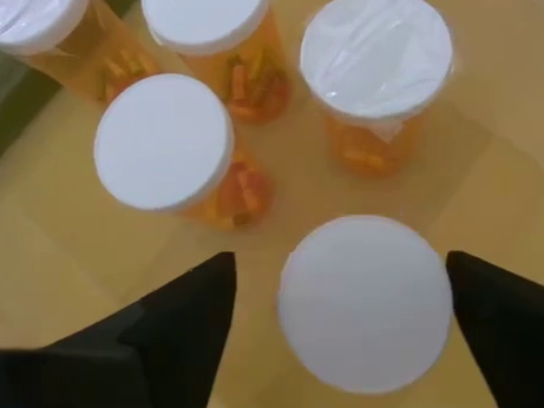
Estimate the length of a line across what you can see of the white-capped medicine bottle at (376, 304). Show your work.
Real size ≈ 4.3 cm
Edges: (277, 304), (452, 304)
Size in pixels = 452 − 277 = 175 px
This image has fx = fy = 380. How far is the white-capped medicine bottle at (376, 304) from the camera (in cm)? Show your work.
Distance = focal length × real size / size in pixels = 380 × 4.3 / 175 = 9.3 cm
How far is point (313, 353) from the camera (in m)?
0.094
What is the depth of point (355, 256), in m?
0.096
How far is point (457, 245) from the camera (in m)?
0.162
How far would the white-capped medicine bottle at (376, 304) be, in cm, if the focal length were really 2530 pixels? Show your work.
Distance = focal length × real size / size in pixels = 2530 × 4.3 / 175 = 62.2 cm
